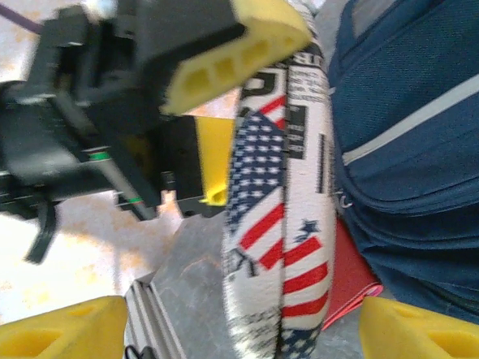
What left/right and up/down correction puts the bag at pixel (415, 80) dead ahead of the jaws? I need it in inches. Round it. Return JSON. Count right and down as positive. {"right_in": 5, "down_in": -2}
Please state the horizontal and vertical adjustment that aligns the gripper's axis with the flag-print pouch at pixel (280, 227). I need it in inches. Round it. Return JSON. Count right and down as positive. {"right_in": 0, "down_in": -1}
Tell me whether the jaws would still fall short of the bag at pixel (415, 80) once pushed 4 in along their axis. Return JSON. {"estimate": true}
